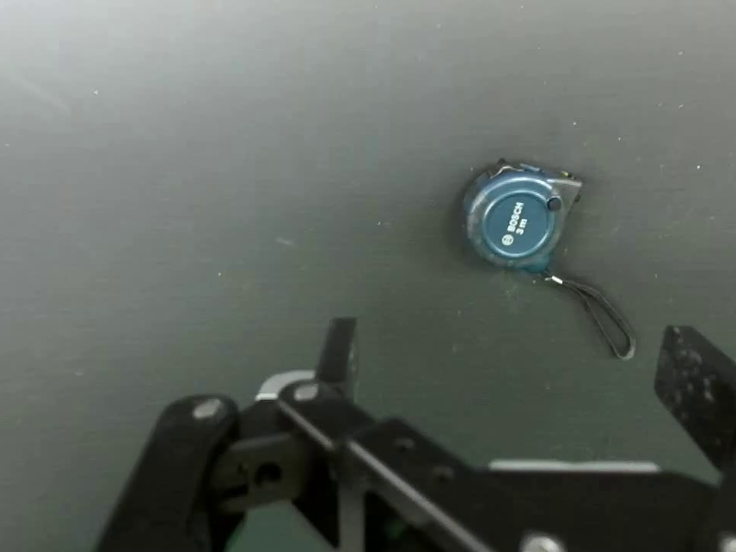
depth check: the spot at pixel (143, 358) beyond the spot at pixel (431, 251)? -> Yes.
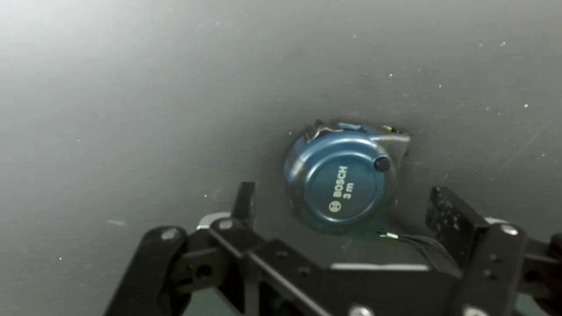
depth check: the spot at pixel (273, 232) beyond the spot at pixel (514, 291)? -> Yes.
